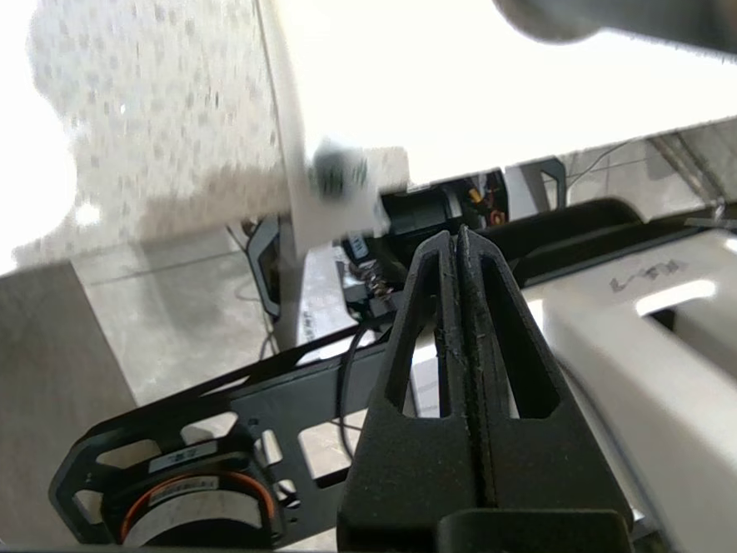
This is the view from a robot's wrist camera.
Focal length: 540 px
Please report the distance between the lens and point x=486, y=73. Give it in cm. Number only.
21.8
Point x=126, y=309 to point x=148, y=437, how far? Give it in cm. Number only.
93.6
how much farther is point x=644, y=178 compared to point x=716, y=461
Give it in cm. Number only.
112.2
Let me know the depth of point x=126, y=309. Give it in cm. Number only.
119.5
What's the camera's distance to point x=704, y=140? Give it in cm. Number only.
132.9
